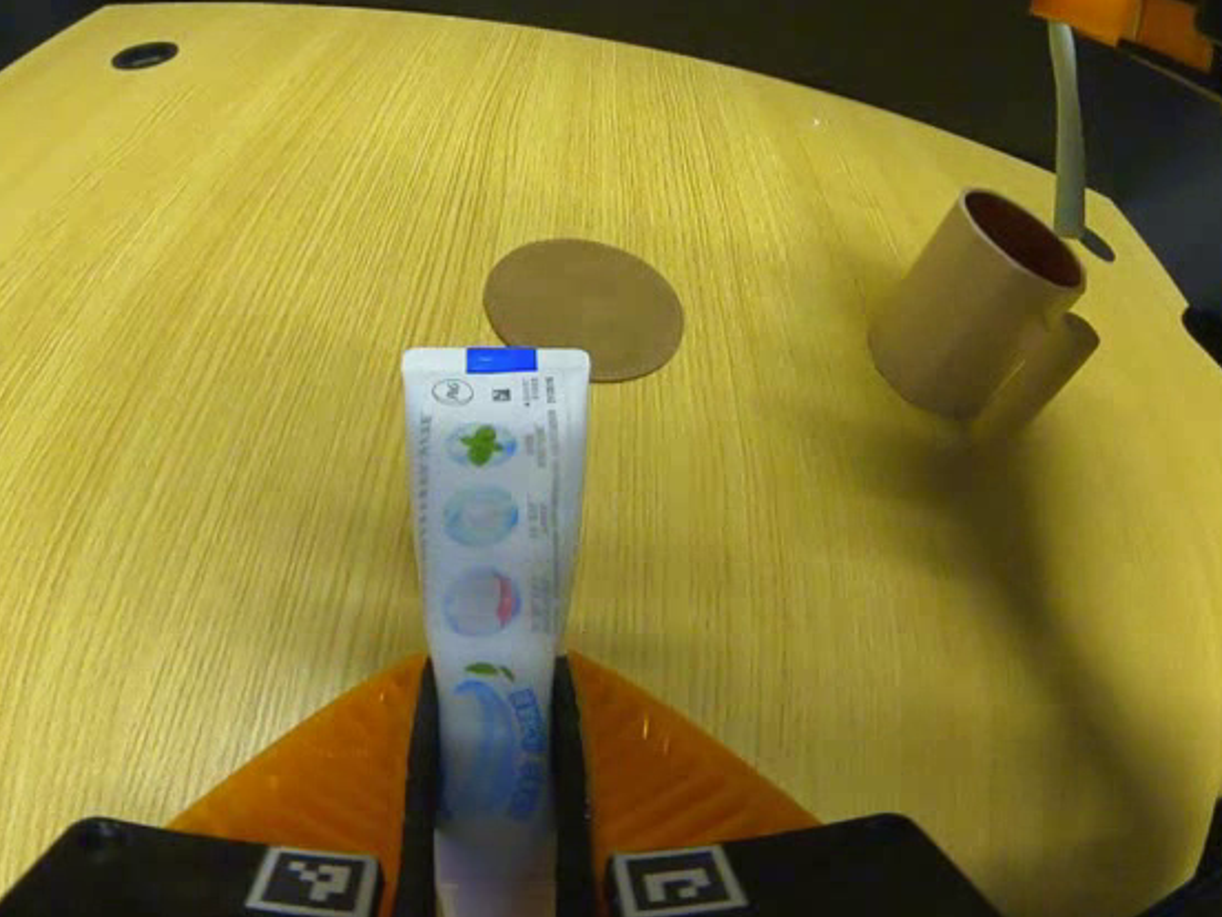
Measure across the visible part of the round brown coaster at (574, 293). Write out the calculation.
Actual size ≈ 9.3 cm
Edges: (494, 269), (677, 342)
Size in pixels = sqrt((677 - 494)^2 + (342 - 269)^2) = 197 px
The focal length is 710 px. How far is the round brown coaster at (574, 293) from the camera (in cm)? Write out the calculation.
Distance from the camera = focal length * actual size / size in pixels = 710 * 9.3 / 197 = 33.5 cm
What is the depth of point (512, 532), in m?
0.131
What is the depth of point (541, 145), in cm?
41.3
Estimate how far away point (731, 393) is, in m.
0.298
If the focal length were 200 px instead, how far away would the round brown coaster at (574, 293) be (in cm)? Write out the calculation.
Distance from the camera = focal length * actual size / size in pixels = 200 * 9.3 / 197 = 9.4 cm
